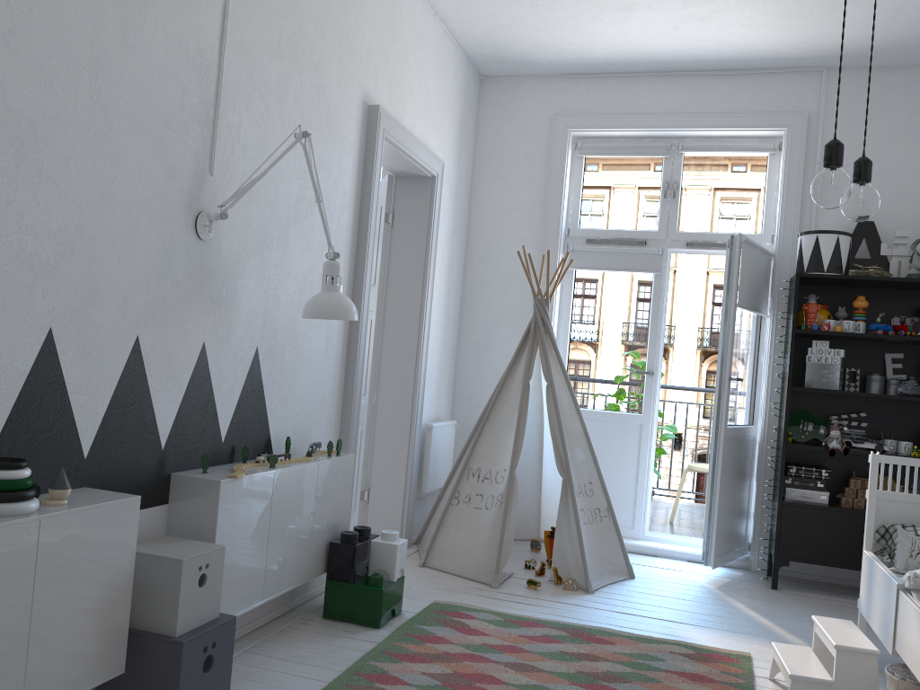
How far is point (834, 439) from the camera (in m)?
4.079
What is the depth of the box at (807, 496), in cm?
434.0
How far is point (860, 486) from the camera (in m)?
4.229
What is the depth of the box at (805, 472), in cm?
434.4
